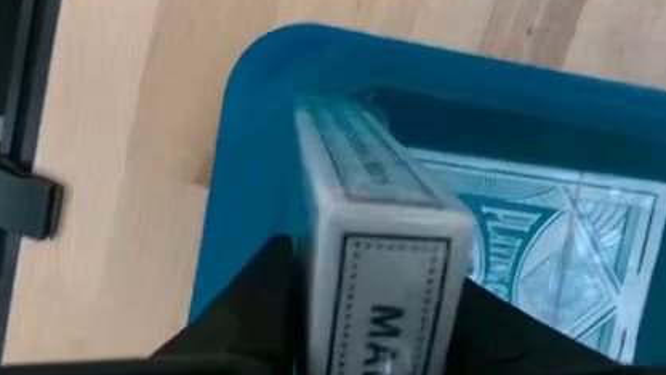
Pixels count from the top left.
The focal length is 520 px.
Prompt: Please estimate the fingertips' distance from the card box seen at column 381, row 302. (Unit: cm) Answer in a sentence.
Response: The straight-line distance between the gripper tips and the card box is 4.3 cm.

